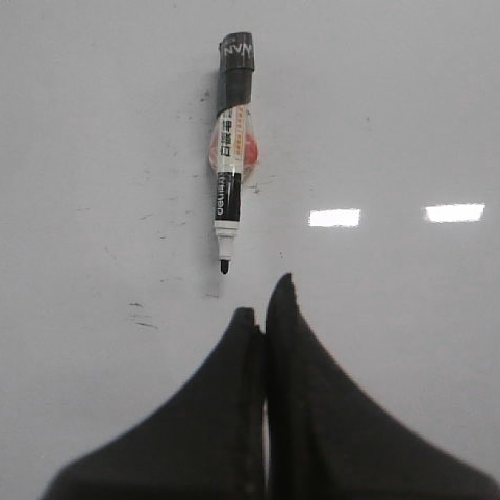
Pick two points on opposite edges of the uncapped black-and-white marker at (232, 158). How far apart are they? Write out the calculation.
Real size: about 13.7 cm
Edge pixels: (228, 269), (237, 33)
Size in the image = sqrt((237 - 228)^2 + (269 - 33)^2) = 236 px
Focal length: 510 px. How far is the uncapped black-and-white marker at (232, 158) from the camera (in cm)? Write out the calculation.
Distance = focal length * real size / size in the image = 510 * 13.7 / 236 = 29.6 cm
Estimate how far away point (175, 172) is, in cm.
32.0
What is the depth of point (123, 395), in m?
0.304
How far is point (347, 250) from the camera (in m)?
0.309
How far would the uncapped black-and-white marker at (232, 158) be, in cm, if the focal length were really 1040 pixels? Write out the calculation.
Distance = focal length * real size / size in the image = 1040 * 13.7 / 236 = 60.4 cm
